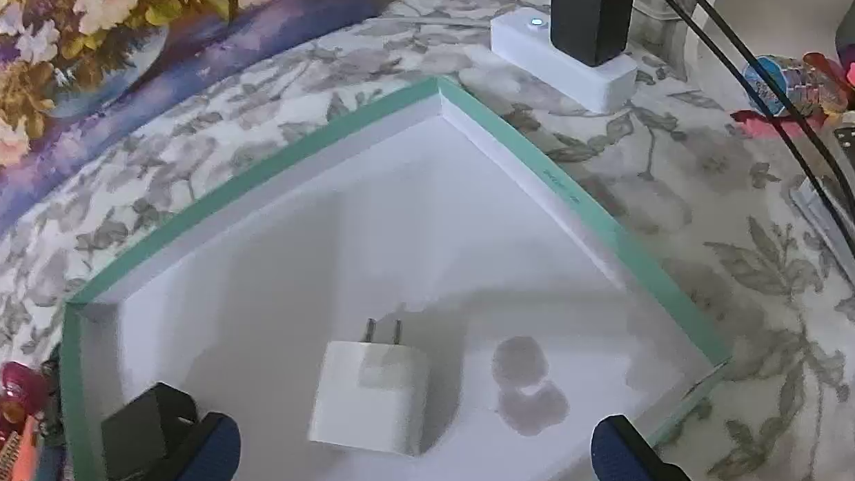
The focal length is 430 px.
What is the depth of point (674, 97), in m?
0.25
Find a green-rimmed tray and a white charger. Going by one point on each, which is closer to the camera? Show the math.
Green-rimmed tray: pixel (260, 192), depth ≈ 24.5 cm
White charger: pixel (370, 399), depth ≈ 15.4 cm
Depths: 15.4 < 24.5
Closer to the camera: white charger
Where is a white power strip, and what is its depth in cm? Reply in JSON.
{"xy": [571, 65], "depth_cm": 24.3}
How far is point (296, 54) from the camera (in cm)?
35.7
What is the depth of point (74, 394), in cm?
18.8
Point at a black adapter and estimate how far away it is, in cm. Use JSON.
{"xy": [591, 13], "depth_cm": 20.0}
